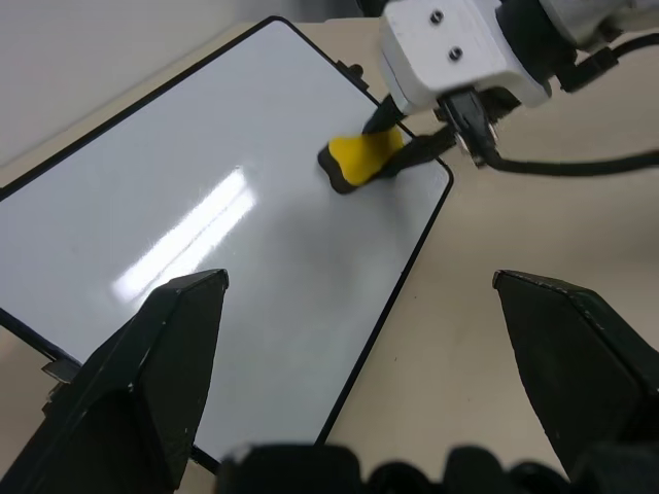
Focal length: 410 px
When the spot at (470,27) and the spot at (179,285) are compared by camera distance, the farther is the spot at (470,27).
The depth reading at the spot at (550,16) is 15.8 cm.
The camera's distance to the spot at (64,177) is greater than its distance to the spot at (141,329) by 12.5 cm.
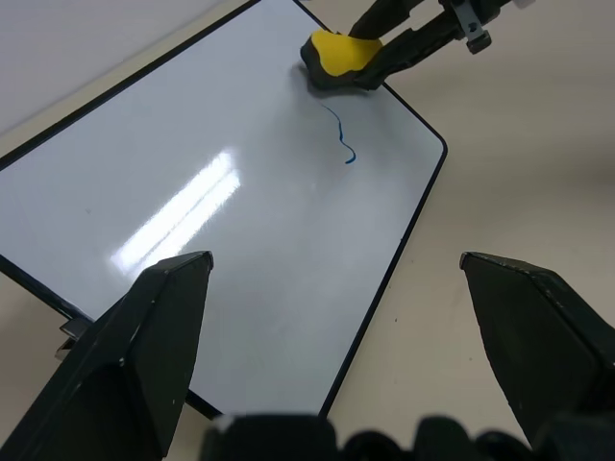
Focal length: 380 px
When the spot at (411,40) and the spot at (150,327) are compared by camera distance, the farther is the spot at (411,40).
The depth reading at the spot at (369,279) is 25.0 cm.
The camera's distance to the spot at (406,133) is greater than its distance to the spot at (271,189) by 7.9 cm.
